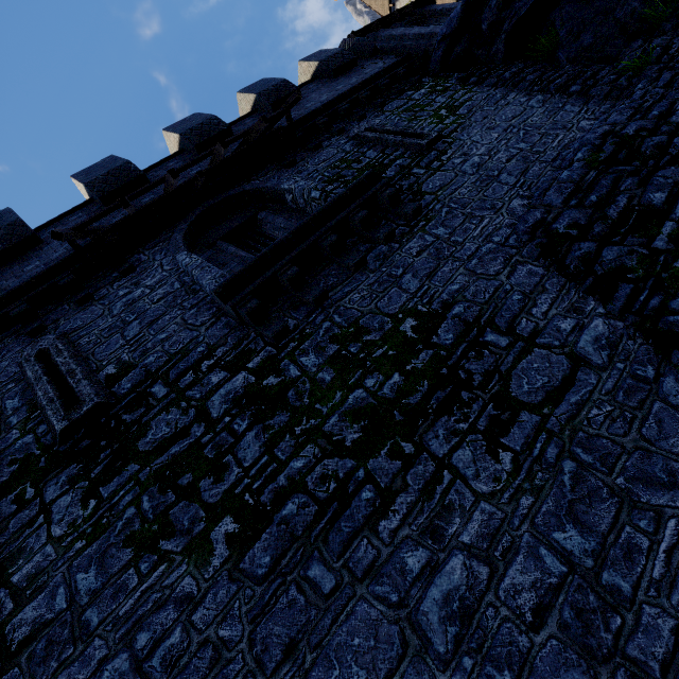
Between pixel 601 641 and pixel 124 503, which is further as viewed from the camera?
pixel 124 503

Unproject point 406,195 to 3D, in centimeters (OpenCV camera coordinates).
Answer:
(144, -306, 724)

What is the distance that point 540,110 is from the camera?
27.9ft

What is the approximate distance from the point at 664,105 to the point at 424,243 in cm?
550

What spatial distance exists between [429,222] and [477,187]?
1464 millimetres

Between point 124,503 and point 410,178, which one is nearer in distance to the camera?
point 124,503

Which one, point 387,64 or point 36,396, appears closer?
point 36,396

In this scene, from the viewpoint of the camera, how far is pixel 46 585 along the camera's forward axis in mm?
3732

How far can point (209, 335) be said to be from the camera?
5703 millimetres

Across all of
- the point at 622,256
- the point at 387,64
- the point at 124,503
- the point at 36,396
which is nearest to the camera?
the point at 124,503

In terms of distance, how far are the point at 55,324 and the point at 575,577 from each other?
29.2 feet

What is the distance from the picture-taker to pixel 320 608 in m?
3.15

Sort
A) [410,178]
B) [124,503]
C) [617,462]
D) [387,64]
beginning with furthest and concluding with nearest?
[387,64] > [410,178] > [124,503] > [617,462]

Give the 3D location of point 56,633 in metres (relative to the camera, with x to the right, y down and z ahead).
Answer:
(-2.85, 2.97, 3.42)

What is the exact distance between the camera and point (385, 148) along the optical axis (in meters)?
8.85

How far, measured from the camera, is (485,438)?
3.81m

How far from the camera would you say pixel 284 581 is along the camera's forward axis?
3.33 meters

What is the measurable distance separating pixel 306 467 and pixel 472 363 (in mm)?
2484

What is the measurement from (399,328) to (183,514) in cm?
364

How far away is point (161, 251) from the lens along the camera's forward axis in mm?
7715

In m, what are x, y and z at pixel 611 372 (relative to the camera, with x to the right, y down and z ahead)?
(3.21, 0.39, 4.01)

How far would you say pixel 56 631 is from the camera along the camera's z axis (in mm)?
3434

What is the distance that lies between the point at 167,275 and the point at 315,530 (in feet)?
19.4
